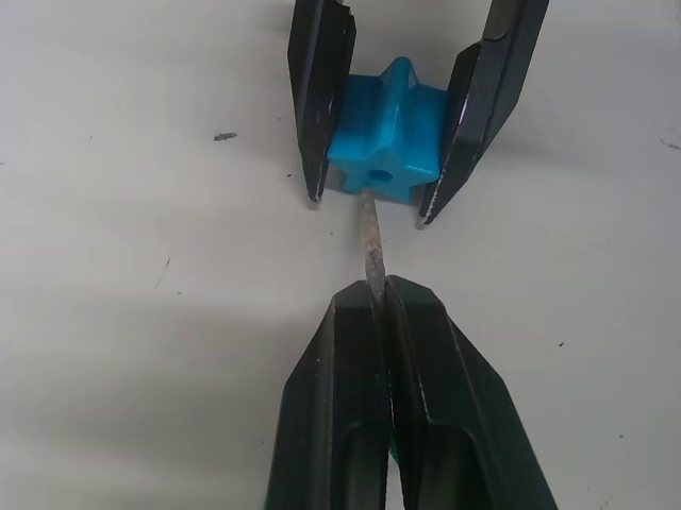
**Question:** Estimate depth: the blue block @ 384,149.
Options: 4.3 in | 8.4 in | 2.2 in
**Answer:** 4.3 in

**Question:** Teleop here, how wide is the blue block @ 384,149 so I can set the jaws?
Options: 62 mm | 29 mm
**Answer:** 29 mm

